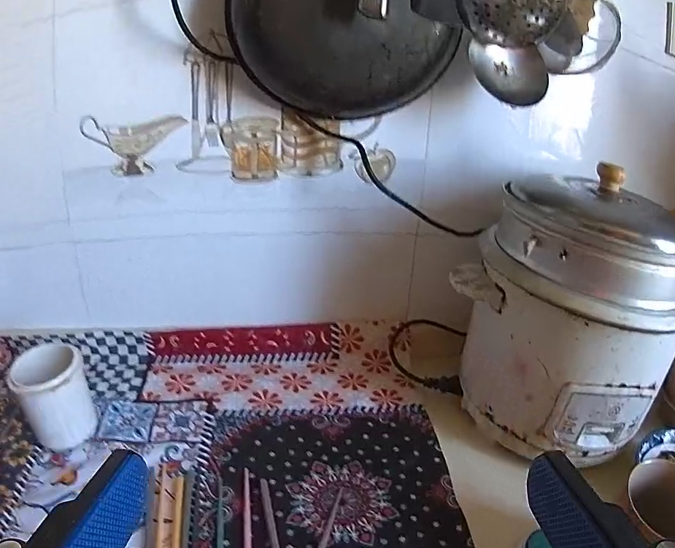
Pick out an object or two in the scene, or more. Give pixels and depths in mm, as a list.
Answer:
- white cup [51,394]: 377 mm
- patterned cloth [349,490]: 399 mm

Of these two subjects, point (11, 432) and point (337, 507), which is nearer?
point (337, 507)

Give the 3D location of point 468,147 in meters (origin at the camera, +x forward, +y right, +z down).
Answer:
(0.515, 0.157, -0.156)

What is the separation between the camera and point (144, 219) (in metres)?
0.51

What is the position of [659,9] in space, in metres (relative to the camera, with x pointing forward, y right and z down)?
(0.437, 0.452, -0.398)

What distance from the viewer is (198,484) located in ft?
1.28

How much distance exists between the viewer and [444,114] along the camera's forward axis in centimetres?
49.7

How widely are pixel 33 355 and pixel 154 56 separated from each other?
36.2 centimetres

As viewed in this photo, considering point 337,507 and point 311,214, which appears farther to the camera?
point 311,214

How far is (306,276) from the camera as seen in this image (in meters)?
0.57

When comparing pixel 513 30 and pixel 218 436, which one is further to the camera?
pixel 218 436

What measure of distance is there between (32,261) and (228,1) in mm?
415

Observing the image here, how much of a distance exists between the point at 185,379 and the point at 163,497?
0.632 ft

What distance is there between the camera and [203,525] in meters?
0.35

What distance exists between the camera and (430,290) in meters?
0.59

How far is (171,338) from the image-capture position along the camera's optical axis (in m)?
0.57

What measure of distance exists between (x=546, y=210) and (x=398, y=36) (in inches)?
8.56

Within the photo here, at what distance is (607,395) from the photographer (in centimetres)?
35.1
